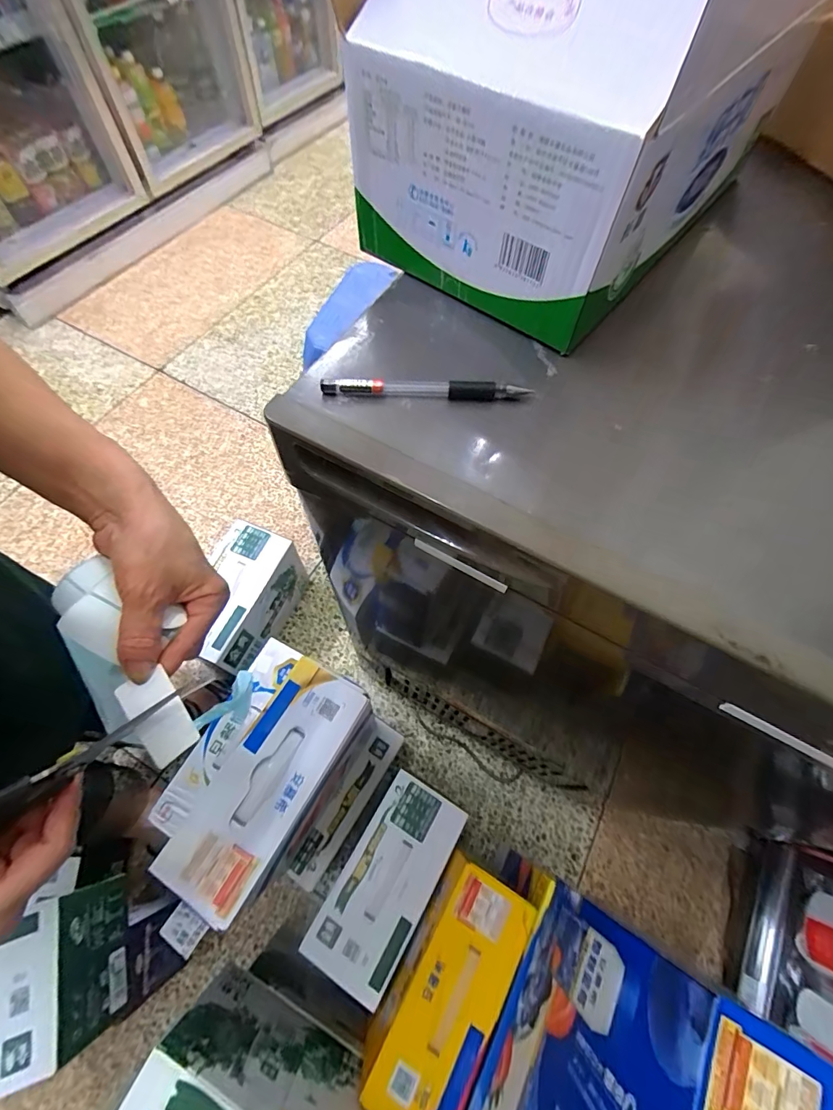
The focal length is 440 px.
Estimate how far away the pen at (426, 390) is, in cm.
29.3
